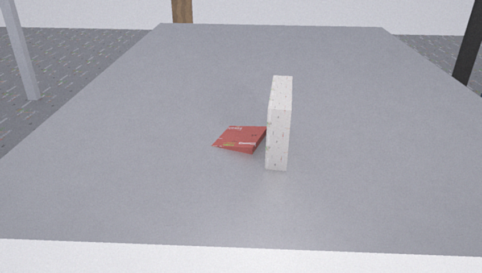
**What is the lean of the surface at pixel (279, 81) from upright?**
about 90 deg

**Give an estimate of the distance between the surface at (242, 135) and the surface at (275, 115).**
about 174 mm

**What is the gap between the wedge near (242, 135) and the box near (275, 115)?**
about 5 mm

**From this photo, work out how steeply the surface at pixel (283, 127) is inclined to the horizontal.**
about 90 deg

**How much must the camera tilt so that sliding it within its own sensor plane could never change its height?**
about 61 deg

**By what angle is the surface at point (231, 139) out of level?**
about 10 deg

